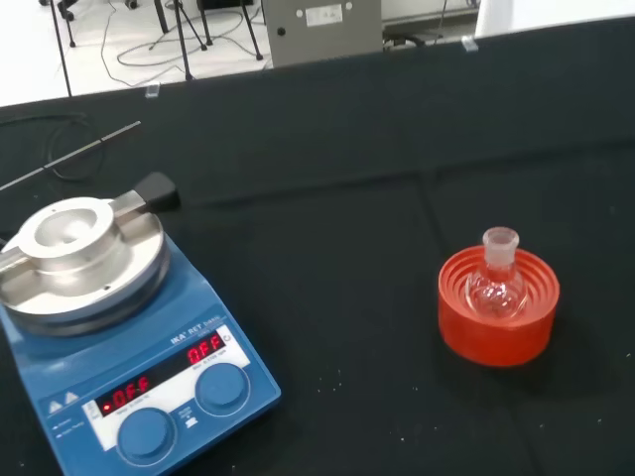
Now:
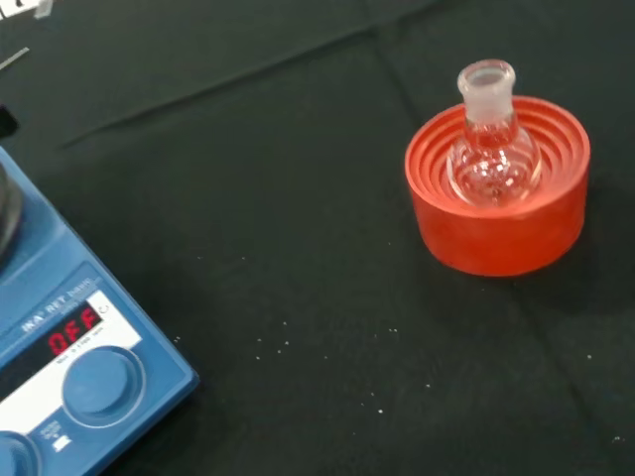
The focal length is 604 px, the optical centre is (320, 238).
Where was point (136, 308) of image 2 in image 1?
[248, 342]
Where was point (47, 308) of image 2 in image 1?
[188, 330]
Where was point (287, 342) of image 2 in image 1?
[340, 384]
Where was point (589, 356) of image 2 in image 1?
[541, 425]
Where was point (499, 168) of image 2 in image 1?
[499, 293]
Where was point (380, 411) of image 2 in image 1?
[402, 439]
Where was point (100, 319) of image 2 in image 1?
[224, 344]
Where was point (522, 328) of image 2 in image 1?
[500, 401]
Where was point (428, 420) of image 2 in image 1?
[433, 449]
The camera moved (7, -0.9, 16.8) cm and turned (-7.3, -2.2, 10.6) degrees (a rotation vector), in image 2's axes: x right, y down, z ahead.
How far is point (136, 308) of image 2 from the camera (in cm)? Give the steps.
In image 1: (248, 342)
Lens distortion: small
With the camera's turn undone = (248, 342) rotated by (7.3, 2.2, -10.6) degrees = (285, 273)
Disparity in x = 285 - 136 = 149 px
Pixels from centre = 285 - 320 = -35 px
Depth = (focal length * move right - pixels from centre * move ahead) / disparity = (604 * 7 - (-35) * 16.8) / 149 = (4228 - (-588)) / 149 = 4816 / 149 = 32.3 cm
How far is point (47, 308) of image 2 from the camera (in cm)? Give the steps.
In image 1: (188, 330)
Lens distortion: small
With the camera's turn undone = (188, 330) rotated by (7.3, 2.2, -10.6) degrees = (225, 272)
Disparity in x = 225 - 47 = 178 px
Pixels from centre = 225 - 320 = -95 px
Depth = (focal length * move right - pixels from centre * move ahead) / disparity = (604 * 7 - (-95) * 16.8) / 178 = (4228 - (-1596)) / 178 = 5824 / 178 = 32.7 cm
